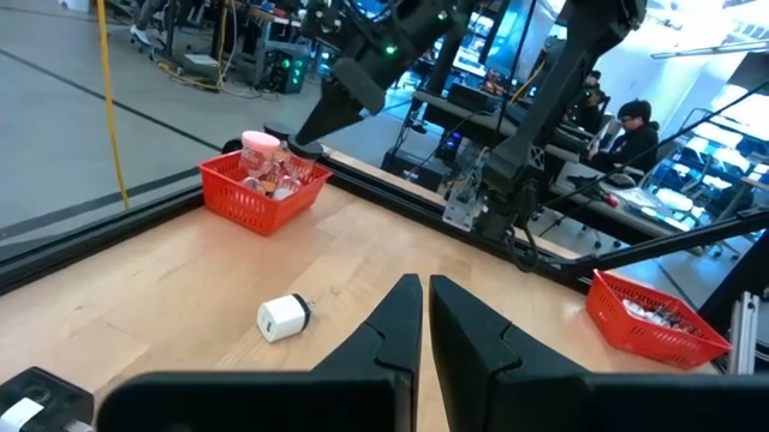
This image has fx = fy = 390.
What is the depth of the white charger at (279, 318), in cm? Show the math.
Real size ≈ 4.6 cm
Edge pixels: (257, 326), (309, 308)
Size in the image = √((309 - 257)² + (326 - 308)²) = 55 px
Depth = focal length × real size / size in the image = 390 × 4.6 / 55 = 32.6 cm
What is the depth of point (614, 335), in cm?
50.4
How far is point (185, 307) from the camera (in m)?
0.328
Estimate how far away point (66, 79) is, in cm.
284.5
